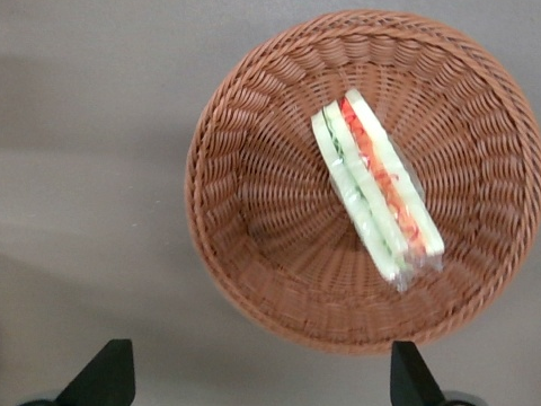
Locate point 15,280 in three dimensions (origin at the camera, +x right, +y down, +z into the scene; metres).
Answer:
(-0.270, 0.082, 0.478)

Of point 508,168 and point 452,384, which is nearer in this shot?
point 508,168

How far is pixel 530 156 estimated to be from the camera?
32.3 cm

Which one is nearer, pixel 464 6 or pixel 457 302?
pixel 464 6

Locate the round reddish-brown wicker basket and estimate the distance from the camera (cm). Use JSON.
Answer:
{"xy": [284, 201], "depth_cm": 40.5}

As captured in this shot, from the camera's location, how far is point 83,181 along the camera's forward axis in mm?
437

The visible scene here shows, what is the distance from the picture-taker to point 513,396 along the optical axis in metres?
0.46

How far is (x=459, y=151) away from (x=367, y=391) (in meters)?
0.28

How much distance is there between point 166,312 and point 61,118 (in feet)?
0.72

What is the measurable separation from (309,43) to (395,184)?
123 millimetres

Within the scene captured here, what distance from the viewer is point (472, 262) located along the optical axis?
0.38 m

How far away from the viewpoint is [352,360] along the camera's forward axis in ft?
1.52

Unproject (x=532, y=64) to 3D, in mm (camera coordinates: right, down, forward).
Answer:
(224, -118, 360)

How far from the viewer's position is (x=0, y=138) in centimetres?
43.3

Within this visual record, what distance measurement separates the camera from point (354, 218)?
1.028ft

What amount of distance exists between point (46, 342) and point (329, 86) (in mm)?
411

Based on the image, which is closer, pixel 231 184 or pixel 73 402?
pixel 73 402

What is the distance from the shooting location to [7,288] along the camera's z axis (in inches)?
18.97
